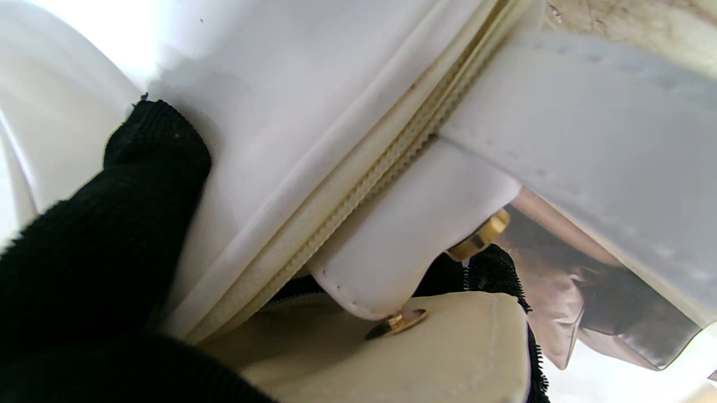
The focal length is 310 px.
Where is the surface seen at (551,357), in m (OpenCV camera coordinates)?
(0.299, 0.216, 0.452)

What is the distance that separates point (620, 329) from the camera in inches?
17.35

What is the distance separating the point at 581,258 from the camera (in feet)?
1.433

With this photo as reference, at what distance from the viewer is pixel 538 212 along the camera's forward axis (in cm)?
43.6

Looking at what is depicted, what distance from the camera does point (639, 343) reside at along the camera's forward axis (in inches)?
17.34

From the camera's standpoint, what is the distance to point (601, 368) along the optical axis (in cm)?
44.9

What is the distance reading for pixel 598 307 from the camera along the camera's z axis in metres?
0.440

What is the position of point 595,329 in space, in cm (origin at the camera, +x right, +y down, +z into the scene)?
(35.8, 17.2, 44.3)

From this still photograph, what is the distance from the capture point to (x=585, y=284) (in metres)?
0.439

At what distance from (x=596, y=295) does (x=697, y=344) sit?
167 mm

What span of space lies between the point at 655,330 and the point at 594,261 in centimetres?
13.9

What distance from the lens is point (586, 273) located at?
0.438 meters

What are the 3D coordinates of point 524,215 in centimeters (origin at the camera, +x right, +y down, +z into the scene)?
(24.9, 0.4, 43.8)

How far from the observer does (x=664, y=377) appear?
444 millimetres
